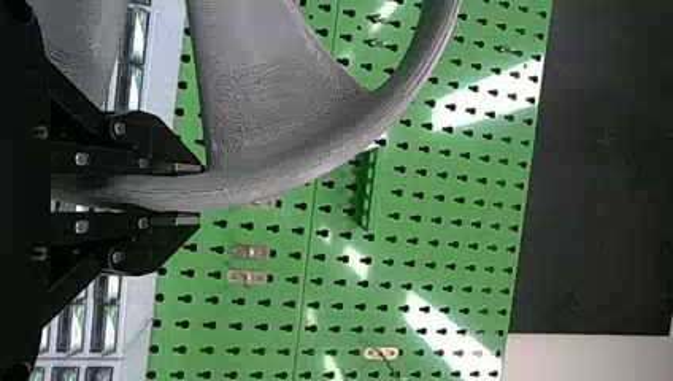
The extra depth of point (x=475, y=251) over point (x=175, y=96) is 15.1 centimeters.
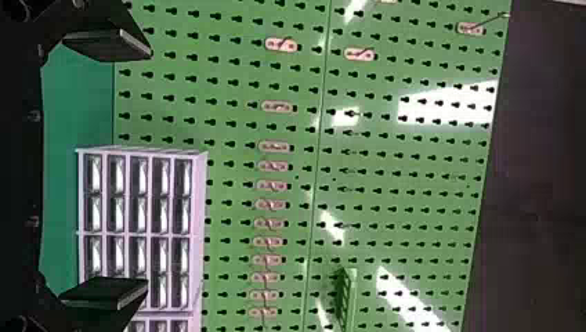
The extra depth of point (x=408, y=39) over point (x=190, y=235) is 16.8 centimeters.
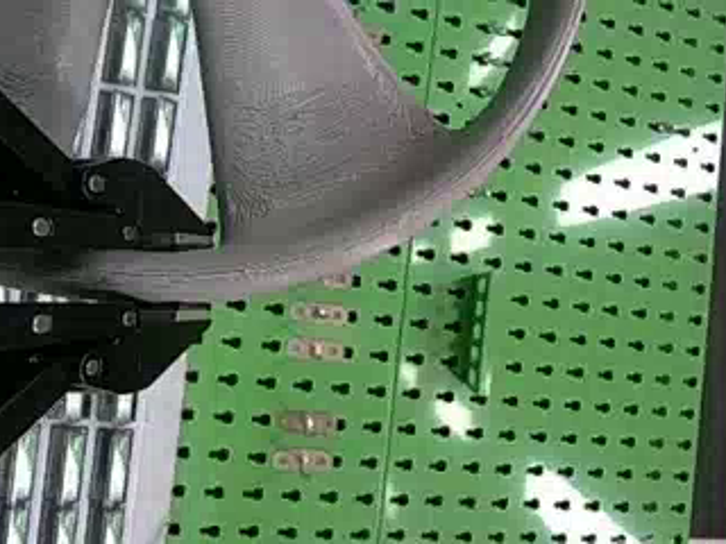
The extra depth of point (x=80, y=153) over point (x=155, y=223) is 37.4 centimeters.
